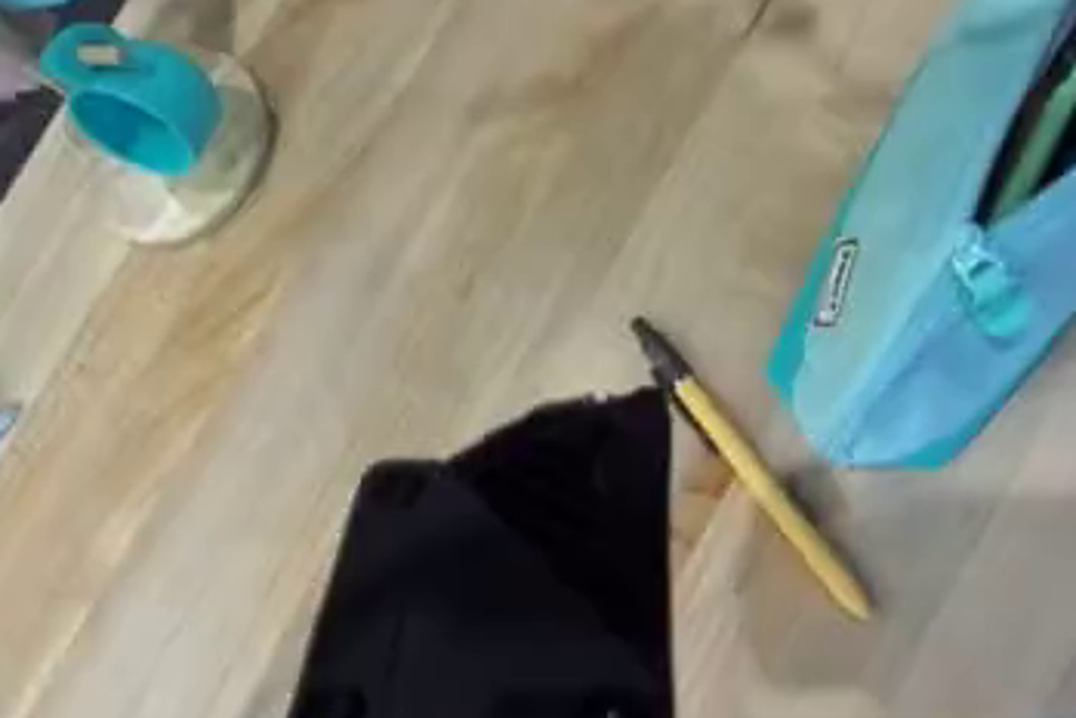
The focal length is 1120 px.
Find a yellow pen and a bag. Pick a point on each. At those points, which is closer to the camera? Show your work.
Yellow pen: pixel (753, 476), depth ≈ 43.0 cm
Bag: pixel (944, 291), depth ≈ 33.6 cm
Comparison: 33.6 < 43.0
Closer: bag
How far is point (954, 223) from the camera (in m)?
0.339
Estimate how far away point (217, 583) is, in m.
0.494
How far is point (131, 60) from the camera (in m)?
0.456
